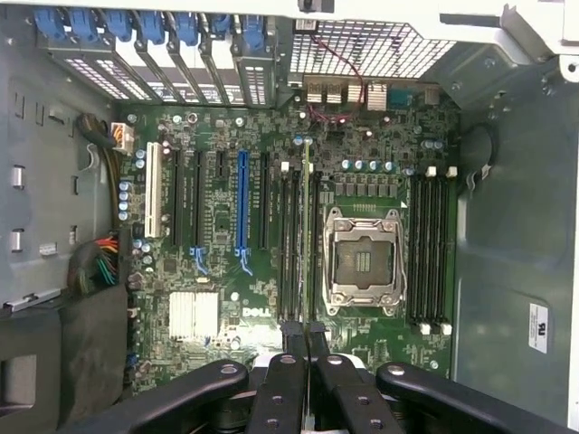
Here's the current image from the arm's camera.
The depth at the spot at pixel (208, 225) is 338 millimeters.
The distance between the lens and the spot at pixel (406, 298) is 346 millimeters.
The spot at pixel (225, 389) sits 91 millimeters from the camera.
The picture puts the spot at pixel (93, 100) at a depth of 294 millimeters.
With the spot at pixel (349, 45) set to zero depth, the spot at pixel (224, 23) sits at -33 millimeters.
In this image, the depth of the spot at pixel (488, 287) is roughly 297 millimeters.
